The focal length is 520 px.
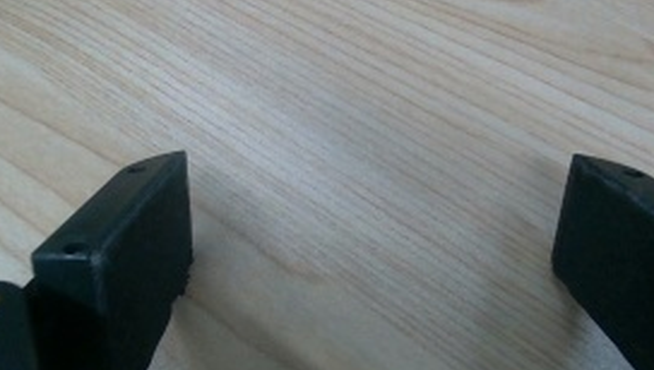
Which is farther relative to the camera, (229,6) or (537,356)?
(229,6)

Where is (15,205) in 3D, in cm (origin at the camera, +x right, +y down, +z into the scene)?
(-6.5, 0.4, 10.8)

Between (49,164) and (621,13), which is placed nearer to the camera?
(49,164)

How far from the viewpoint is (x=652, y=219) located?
0.07 m

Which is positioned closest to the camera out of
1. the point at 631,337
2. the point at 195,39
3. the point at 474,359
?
the point at 631,337

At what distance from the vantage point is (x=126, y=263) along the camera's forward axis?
66 millimetres

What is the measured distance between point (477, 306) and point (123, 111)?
87 mm

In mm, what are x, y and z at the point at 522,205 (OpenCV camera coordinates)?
(41, 4, 109)

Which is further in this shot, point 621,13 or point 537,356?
point 621,13

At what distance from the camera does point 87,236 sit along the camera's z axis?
0.06m

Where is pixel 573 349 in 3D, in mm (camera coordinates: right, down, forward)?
(45, 30, 96)

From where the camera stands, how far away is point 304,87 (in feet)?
0.40

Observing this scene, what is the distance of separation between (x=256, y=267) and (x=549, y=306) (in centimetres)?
5.6

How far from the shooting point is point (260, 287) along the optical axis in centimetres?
10.1

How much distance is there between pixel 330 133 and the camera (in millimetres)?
117

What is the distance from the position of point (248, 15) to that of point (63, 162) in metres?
0.06

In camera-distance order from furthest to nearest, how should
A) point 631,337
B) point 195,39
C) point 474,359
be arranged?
1. point 195,39
2. point 474,359
3. point 631,337

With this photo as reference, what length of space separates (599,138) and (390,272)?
57 mm

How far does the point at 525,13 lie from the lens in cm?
13.3

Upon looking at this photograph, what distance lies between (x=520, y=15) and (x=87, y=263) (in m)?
0.12

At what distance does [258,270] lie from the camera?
10.3 centimetres

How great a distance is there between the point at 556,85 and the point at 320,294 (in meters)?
0.07

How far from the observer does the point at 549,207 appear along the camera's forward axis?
10.9 centimetres
